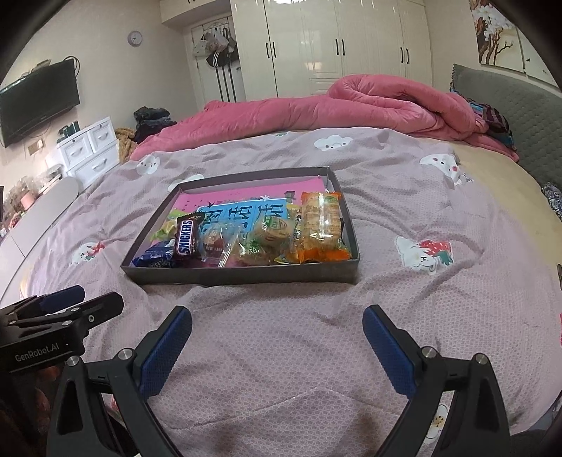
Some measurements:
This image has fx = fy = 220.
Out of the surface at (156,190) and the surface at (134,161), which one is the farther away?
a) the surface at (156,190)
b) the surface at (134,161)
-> b
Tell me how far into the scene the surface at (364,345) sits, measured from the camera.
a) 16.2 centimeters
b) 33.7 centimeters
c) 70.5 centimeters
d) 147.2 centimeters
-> a
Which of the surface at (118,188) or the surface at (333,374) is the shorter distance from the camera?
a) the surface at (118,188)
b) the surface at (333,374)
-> b
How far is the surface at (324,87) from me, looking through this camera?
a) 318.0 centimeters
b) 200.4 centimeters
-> b
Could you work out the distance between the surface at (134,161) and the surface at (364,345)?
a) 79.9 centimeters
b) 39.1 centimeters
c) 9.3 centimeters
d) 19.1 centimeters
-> a
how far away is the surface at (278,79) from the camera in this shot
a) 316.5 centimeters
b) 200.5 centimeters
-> b
